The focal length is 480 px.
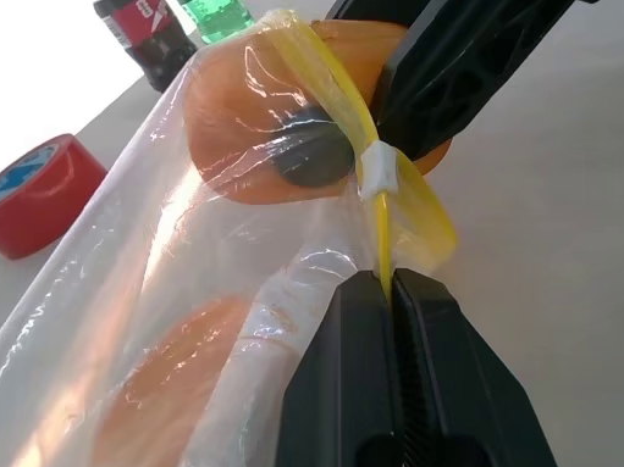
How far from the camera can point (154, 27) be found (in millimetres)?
457

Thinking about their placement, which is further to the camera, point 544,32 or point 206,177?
point 206,177

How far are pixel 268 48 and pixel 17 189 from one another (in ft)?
1.124

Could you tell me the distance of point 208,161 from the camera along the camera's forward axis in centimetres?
13.1

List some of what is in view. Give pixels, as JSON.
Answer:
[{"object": "bag", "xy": [193, 318]}]

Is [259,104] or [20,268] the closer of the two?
[259,104]

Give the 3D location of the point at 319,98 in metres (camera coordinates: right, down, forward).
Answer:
(0.002, -0.031, 0.113)

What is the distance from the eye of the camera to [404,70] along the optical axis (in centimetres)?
10.6

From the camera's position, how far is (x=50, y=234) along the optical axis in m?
0.400

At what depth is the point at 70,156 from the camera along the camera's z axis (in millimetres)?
406

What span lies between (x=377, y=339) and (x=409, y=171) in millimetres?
51

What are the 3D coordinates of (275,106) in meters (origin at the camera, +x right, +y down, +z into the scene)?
(-0.009, -0.032, 0.122)

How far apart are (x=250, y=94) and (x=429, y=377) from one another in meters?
0.086

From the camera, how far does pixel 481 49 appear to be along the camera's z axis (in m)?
0.105

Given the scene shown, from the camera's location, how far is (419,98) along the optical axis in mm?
109

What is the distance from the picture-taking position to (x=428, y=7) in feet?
0.353

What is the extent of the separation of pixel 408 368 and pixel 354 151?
0.175 feet
